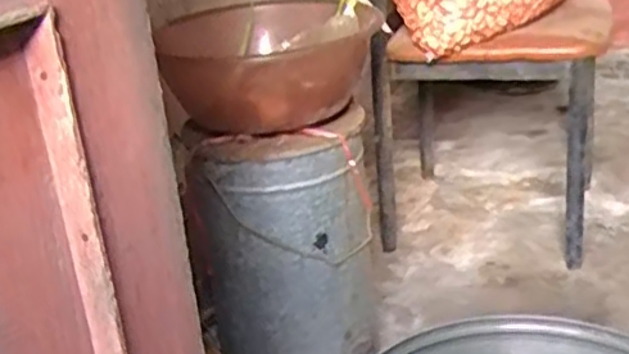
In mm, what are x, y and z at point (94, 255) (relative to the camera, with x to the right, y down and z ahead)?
(-145, 52, 530)

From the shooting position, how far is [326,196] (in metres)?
1.093

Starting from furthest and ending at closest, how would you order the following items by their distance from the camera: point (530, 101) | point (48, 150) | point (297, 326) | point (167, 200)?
point (530, 101)
point (297, 326)
point (167, 200)
point (48, 150)

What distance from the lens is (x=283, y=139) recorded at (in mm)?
1053

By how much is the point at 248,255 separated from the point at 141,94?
59.6 centimetres

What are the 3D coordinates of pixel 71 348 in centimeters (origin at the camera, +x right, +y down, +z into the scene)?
(-16.2, 11.4, 53.6)

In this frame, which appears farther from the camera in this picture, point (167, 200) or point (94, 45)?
point (167, 200)

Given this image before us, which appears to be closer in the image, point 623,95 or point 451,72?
point 451,72

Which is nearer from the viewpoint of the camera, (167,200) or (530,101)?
(167,200)

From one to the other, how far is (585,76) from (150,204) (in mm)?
959

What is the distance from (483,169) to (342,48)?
968 mm

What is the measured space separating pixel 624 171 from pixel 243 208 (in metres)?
1.100

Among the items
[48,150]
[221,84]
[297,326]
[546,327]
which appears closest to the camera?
[48,150]

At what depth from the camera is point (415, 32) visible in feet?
4.459

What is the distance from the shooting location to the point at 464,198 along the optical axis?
1767 mm

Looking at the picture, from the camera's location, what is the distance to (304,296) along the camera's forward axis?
1143 mm

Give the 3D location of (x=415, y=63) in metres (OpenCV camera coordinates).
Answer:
(0.178, -0.200, 1.412)

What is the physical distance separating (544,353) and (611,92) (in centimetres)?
175.7

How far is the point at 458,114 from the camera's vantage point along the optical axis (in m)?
2.227

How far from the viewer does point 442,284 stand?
4.817 feet

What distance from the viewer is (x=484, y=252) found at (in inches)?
61.30

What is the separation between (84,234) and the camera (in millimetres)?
526

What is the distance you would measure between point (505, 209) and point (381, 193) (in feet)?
1.018
